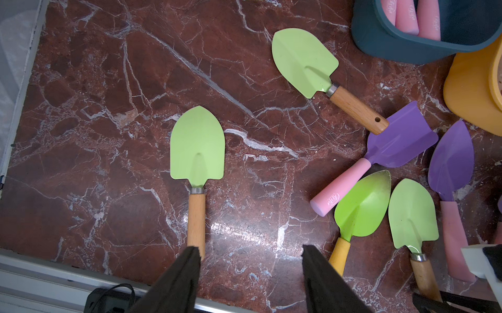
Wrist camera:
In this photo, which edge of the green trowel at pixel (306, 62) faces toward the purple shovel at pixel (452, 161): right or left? right
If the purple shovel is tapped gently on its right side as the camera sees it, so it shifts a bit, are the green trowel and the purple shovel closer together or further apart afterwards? closer together
